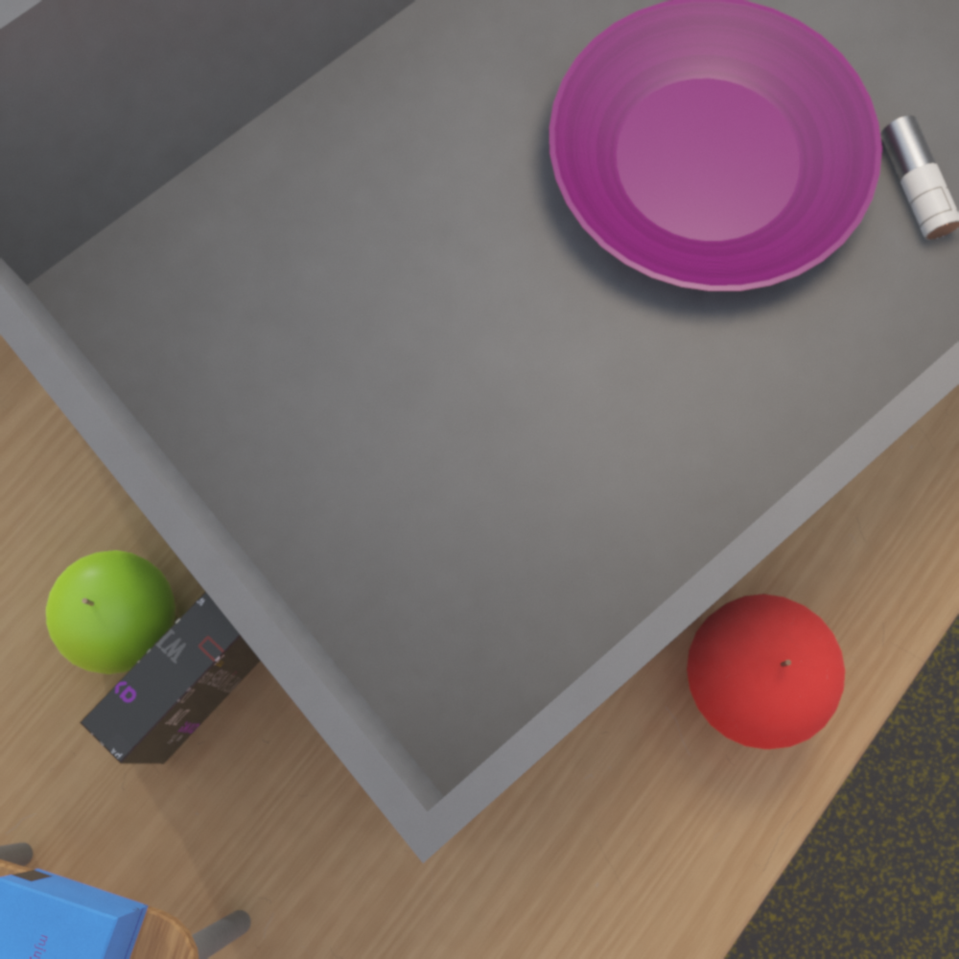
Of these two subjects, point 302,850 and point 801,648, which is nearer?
point 801,648

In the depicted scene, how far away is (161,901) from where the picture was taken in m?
0.55

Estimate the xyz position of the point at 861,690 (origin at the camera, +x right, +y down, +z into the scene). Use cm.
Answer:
(19.9, 11.0, 57.1)

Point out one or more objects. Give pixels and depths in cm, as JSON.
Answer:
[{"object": "plate", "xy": [715, 144], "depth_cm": 64.6}, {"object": "box", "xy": [173, 687], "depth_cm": 50.6}]

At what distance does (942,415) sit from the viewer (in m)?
0.61

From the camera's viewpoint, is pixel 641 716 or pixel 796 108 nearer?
pixel 641 716

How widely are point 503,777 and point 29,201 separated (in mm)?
399

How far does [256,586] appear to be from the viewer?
47.4cm

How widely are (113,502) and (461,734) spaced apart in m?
0.23

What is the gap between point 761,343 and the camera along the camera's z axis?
618 millimetres

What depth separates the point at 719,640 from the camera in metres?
0.52

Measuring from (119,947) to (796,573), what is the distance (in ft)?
1.23

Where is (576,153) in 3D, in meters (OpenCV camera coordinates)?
(0.056, -0.188, 0.631)

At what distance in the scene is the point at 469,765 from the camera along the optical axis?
1.840ft

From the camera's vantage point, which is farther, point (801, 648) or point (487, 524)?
point (487, 524)

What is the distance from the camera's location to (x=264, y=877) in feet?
1.81

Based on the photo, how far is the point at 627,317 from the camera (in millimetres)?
623

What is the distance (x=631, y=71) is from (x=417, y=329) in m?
0.20
